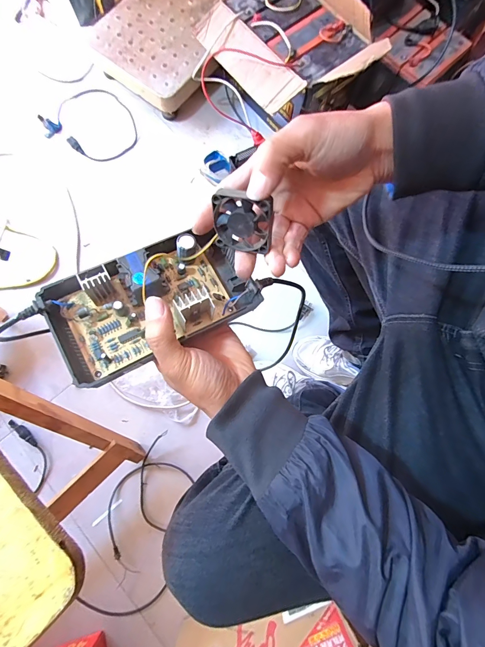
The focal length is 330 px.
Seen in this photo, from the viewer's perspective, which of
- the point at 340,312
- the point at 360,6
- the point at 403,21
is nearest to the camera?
the point at 340,312

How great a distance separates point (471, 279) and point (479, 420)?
6.18 inches

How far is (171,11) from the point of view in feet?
2.837

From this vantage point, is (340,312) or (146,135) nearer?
(340,312)

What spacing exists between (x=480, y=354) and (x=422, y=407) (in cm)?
8.1

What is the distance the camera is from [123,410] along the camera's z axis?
76.7 cm

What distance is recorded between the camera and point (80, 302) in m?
0.306

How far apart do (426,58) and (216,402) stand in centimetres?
98.1

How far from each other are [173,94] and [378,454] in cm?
92.9

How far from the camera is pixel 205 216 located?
0.966ft

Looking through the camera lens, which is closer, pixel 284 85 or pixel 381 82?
pixel 284 85

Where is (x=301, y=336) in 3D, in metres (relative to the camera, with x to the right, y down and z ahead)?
(0.144, 0.031, 0.798)

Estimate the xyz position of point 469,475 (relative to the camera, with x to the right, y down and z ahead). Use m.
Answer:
(0.230, 0.154, 0.330)

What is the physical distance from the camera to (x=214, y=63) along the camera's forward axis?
0.797 m

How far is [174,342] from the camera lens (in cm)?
26.9

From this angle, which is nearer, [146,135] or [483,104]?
[483,104]

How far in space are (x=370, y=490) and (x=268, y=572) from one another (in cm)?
11.8

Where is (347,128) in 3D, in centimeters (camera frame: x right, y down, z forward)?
(7.6, -14.1, 23.6)

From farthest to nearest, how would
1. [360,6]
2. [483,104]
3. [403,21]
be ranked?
[403,21] → [360,6] → [483,104]

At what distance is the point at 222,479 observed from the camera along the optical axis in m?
0.344

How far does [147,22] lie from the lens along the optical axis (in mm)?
859

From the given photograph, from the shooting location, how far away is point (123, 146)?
907mm

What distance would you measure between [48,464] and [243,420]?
69.4cm
